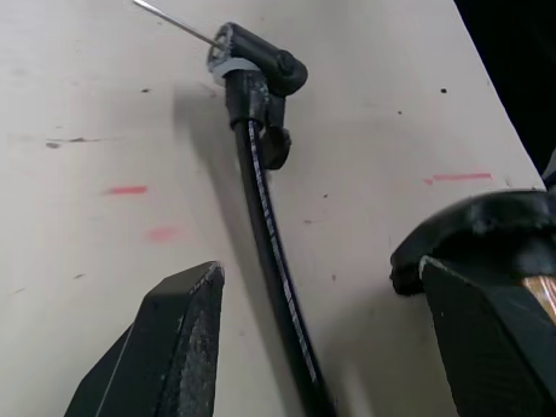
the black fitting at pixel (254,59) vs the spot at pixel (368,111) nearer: black fitting at pixel (254,59)
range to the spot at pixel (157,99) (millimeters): 157
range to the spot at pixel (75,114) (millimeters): 151
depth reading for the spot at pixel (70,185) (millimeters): 136
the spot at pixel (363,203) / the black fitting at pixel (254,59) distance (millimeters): 52
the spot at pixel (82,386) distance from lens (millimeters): 64
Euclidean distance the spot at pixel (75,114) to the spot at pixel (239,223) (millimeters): 65
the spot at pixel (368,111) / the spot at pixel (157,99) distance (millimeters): 70
